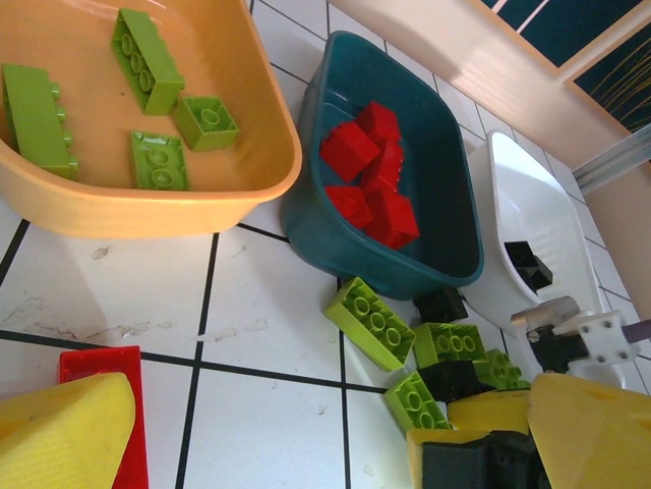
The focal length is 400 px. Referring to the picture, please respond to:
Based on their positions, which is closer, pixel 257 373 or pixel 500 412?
pixel 257 373

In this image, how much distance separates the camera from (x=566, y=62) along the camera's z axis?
2.069 feet

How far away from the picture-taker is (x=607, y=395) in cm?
7.8

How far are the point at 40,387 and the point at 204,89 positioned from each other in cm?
23.6

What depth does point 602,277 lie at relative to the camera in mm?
629

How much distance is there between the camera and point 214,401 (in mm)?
217

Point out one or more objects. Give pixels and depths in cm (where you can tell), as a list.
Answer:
- orange-yellow tray (153,209): 19.3 cm
- red brick (97,367)

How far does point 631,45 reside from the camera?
61.1 cm

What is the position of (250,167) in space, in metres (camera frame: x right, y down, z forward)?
(-0.052, -0.056, 0.285)

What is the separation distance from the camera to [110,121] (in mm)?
257

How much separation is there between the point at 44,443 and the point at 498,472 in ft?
0.65

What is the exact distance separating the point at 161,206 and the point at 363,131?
25.9cm

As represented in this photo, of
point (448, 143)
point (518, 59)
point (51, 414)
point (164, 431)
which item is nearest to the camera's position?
point (51, 414)

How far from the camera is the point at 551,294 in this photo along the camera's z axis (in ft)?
1.50

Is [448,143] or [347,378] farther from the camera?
[448,143]

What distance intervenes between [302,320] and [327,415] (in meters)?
0.06

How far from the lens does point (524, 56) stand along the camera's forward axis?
2.031 ft

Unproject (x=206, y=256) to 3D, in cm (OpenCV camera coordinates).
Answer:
(-7.4, 0.6, 25.6)
